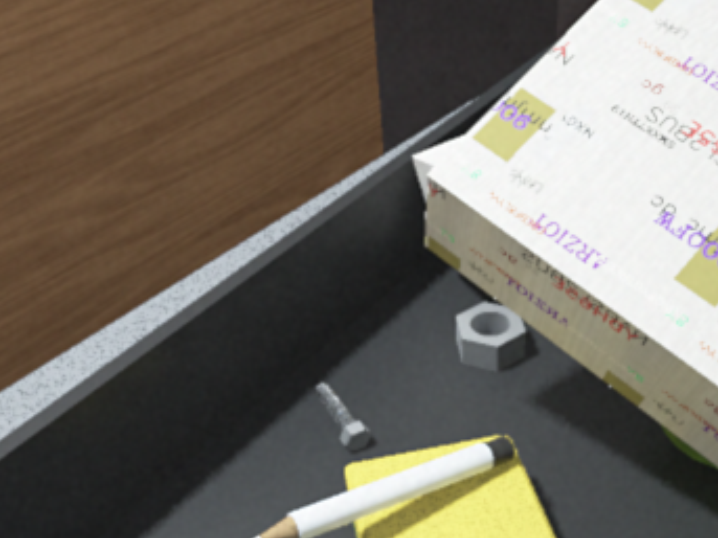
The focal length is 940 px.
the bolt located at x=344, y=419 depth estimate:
17 inches
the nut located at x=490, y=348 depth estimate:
18 inches
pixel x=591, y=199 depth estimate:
13 inches
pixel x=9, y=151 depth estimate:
29 inches
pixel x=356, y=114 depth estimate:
40 inches
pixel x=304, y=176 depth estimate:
39 inches
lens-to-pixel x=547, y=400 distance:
18 inches
